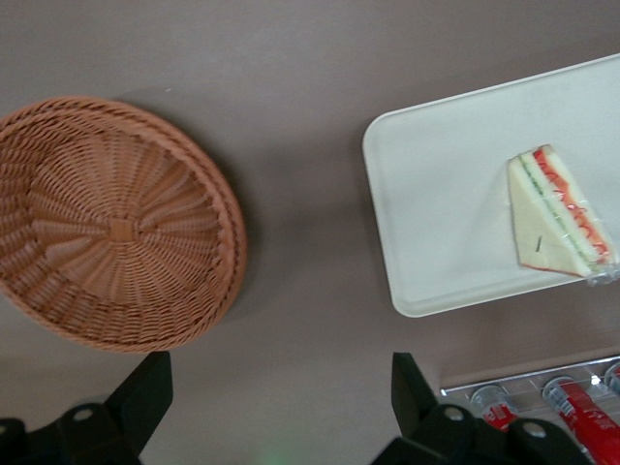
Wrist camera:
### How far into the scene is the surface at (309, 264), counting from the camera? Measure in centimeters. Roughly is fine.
48 centimeters

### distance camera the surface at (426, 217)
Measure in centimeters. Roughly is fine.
45 centimeters

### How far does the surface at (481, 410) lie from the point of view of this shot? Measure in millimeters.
529 millimeters

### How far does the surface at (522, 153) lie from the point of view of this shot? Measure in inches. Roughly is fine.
17 inches

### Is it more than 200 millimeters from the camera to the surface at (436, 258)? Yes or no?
yes

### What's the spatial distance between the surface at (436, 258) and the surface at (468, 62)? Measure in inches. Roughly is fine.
9 inches

